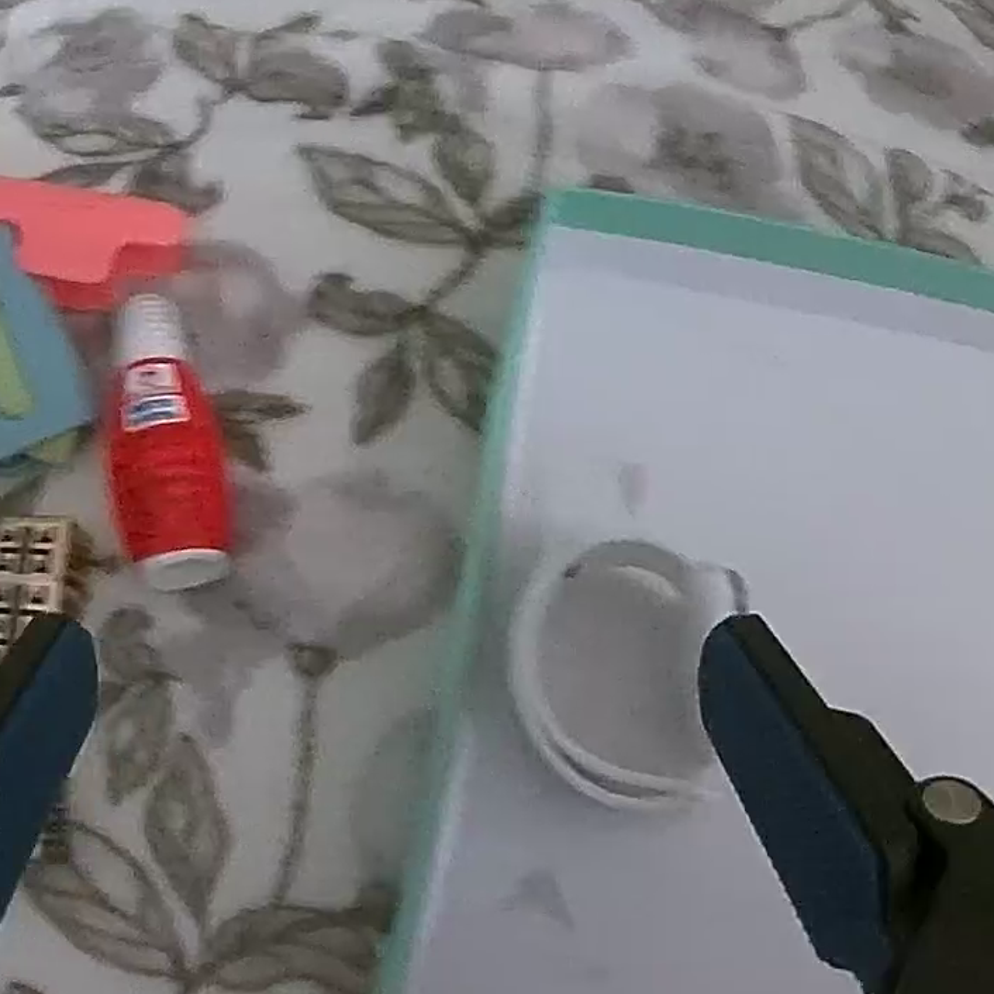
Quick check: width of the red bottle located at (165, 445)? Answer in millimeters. About 27 mm.
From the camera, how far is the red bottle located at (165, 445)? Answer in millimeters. Roughly 192 mm from the viewpoint.
